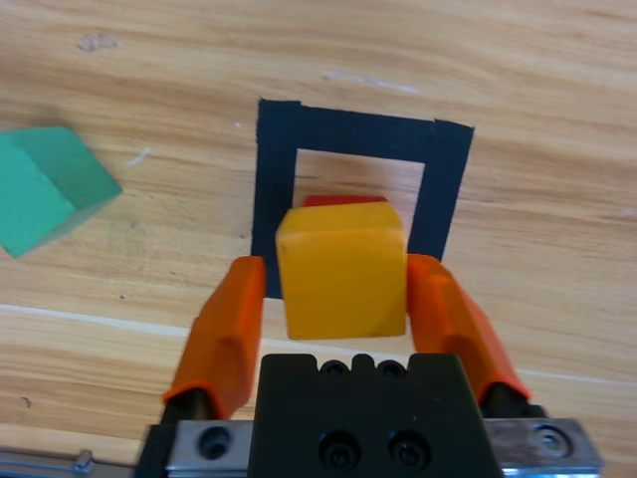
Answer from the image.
If the arm must stay on the far side of the green cube at <54, 183> from the yellow cube at <341, 253>, which side of the green cube at <54, 183> should it be on, right or left? -> left
If a laser dot intended for the yellow cube at <341, 253> fell on the green cube at <54, 183>, would the dot be off to the right or left of where it should be? -> left
